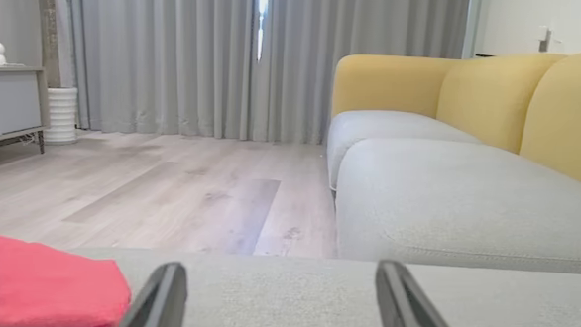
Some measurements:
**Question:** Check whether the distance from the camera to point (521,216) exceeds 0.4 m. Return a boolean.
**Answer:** True

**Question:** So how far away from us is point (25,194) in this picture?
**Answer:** Approximately 2.03 m.

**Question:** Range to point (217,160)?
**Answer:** Close to 2.97 m.

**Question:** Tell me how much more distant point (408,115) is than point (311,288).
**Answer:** Just about 2.20 m.

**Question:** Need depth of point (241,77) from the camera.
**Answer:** Maybe 3.81 m.

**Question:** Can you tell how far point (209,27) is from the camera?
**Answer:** 3.77 m, roughly.

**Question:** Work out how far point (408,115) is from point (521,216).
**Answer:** It's about 1.89 m.

